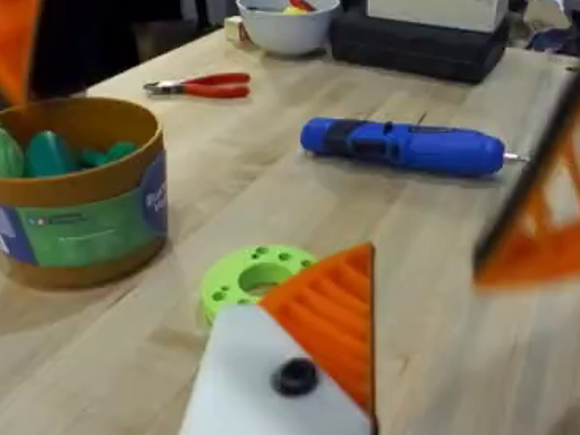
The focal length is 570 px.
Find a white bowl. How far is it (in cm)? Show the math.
Position in the image: (286, 34)
Edge pixels: (244, 22), (329, 22)
Apparent size = 329 − 244 = 85 px
Real size ≈ 12.2 cm
Distance from the camera = focal length × real size ÷ apparent size = 570 × 12.2 ÷ 85 = 81.8 cm
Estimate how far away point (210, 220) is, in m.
0.503
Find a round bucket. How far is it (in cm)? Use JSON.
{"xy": [73, 223], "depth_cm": 38.5}
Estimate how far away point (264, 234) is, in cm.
49.0
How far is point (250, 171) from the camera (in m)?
0.577
